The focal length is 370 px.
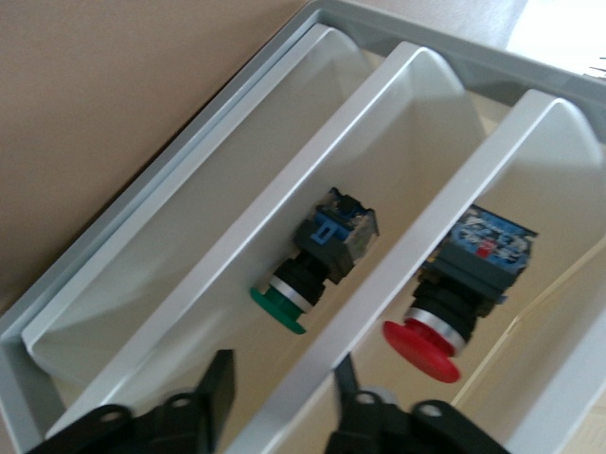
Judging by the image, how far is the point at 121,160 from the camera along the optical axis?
202 millimetres

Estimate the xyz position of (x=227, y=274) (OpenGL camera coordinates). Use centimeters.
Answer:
(-3.6, -2.0, -16.8)

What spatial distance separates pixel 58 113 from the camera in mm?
167

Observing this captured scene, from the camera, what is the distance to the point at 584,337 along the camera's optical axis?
0.400 feet

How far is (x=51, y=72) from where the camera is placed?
15.6cm

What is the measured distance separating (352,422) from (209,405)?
2.14 inches

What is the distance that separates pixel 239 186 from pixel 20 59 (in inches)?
4.59

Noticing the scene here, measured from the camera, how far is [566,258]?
0.222m

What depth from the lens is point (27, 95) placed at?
0.155 m

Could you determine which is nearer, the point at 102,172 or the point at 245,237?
the point at 245,237

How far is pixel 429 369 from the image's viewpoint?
0.161 m

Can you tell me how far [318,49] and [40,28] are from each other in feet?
0.453

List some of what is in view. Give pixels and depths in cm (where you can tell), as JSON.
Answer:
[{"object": "drawer", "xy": [398, 237]}, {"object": "green-capped button", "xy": [308, 274], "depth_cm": 19.7}]

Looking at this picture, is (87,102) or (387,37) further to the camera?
(387,37)

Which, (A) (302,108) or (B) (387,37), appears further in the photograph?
(A) (302,108)

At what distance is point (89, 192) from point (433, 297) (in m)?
0.186

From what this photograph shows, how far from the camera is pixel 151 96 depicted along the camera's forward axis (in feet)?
0.635

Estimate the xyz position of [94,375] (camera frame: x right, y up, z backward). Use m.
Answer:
(-0.117, -0.080, -0.201)
